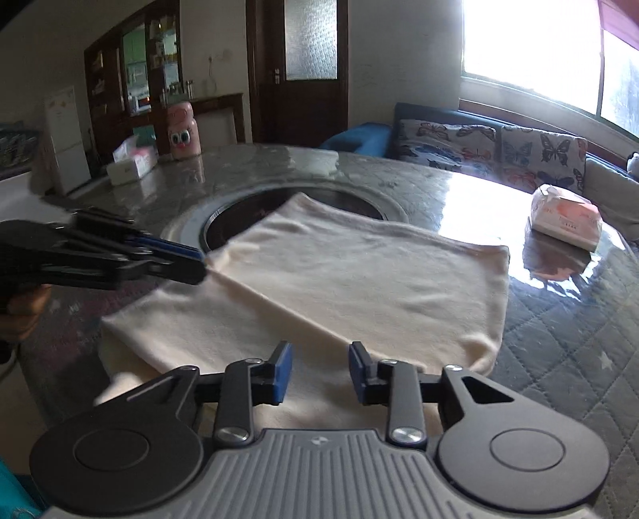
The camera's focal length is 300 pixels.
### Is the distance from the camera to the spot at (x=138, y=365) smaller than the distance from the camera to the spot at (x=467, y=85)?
yes

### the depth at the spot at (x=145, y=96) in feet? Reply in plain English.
The range from the camera to the spot at (x=145, y=96) is 10.4 feet.

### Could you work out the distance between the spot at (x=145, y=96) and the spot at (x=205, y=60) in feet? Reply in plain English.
Measured point to point, the spot at (x=145, y=96) and the spot at (x=205, y=60) are 6.6 feet apart.

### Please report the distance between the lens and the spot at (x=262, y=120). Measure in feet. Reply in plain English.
The depth of the spot at (x=262, y=120) is 7.4 feet.

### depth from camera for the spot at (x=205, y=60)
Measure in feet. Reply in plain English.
The depth at the spot at (x=205, y=60) is 6.5 feet.

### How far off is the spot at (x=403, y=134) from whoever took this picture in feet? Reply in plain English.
From the lens, the spot at (x=403, y=134) is about 5.3 feet away.

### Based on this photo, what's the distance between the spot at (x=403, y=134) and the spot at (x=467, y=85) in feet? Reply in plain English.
Straight-line distance, the spot at (x=403, y=134) to the spot at (x=467, y=85): 3.3 feet.

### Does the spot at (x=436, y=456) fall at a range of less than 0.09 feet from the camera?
no

